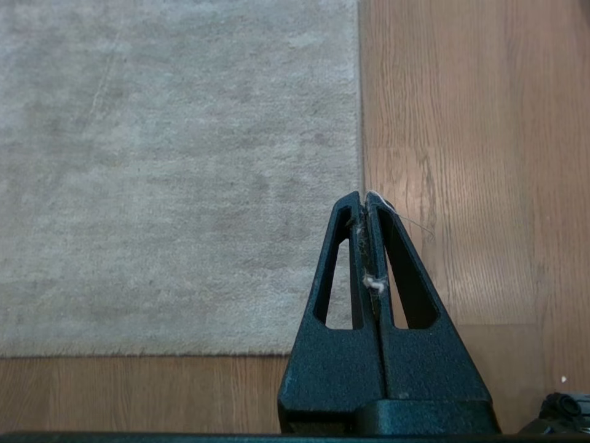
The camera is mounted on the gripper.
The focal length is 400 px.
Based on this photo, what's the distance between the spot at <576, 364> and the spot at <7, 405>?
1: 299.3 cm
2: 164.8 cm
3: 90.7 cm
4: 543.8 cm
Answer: 3
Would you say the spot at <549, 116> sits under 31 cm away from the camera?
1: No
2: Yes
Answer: 1
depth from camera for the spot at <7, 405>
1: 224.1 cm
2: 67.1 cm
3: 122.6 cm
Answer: 2
